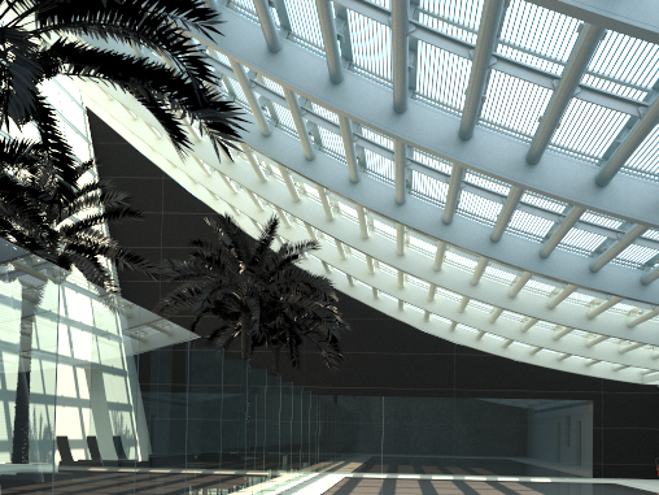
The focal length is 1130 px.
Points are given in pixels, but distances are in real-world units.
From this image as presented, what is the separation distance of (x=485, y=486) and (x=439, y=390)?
27.7 ft

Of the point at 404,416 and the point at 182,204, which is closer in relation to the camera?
the point at 404,416

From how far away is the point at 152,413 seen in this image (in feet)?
41.4

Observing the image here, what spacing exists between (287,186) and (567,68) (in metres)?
15.0

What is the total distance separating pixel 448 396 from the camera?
3944 centimetres

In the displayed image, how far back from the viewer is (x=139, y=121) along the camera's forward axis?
114 feet

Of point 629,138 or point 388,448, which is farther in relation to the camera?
point 388,448

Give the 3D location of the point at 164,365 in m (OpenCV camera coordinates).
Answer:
(-1.95, 1.39, 13.27)

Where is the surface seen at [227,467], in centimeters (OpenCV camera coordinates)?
(-166, 356, 1810)

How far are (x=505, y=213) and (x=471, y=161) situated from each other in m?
3.55

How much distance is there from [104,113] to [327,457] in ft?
48.3

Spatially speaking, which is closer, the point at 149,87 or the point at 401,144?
the point at 149,87

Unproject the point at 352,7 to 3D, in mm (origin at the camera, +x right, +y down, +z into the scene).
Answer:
(246, -2603, 12782)

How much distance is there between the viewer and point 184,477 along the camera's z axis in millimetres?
14497

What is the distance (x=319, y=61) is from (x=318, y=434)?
2385 cm

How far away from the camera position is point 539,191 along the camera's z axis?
15362mm

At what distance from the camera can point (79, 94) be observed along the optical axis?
41.4m

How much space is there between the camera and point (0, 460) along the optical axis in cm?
782

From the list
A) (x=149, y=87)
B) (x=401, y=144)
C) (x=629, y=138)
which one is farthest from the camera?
(x=401, y=144)

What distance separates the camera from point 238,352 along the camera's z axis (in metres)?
40.2

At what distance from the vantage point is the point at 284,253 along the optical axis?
28633mm

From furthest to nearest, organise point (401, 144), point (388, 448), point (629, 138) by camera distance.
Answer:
point (388, 448), point (401, 144), point (629, 138)

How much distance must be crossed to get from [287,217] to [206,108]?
24.3 meters
